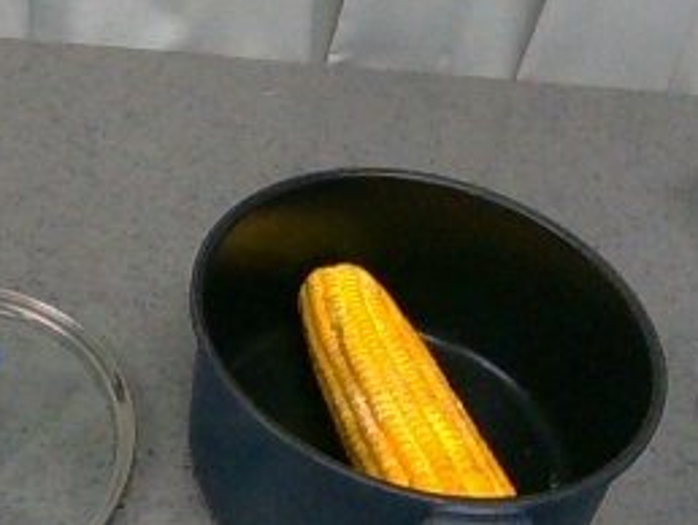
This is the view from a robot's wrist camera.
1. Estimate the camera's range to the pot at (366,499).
351 millimeters
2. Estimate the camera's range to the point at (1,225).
535 millimeters
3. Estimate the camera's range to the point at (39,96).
632 millimeters
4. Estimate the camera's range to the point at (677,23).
720 millimeters
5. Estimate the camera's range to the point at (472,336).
505 millimeters
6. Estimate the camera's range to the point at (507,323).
491 millimeters
